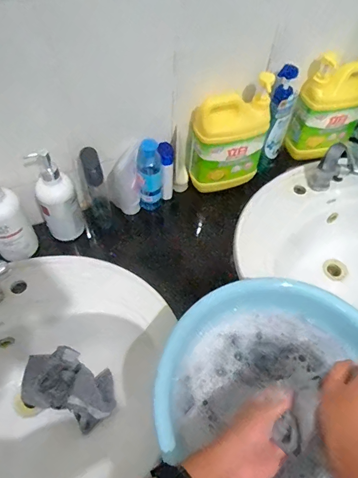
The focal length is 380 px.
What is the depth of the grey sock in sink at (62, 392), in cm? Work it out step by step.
Edges: (25, 365), (115, 407)
Actual span ≈ 17.8 cm
Span in the image = √((115 − 25)² + (407 − 365)²) = 99 px
Distance = focal length × actual span ÷ span in the image = 380 × 17.8 ÷ 99 = 68.3 cm
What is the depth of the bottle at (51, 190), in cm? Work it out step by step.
Edges: (40, 151), (71, 241)
Actual span ≈ 17.4 cm
Span in the image = √((71 − 40)² + (241 − 151)²) = 95 px
Distance = focal length × actual span ÷ span in the image = 380 × 17.4 ÷ 95 = 69.6 cm
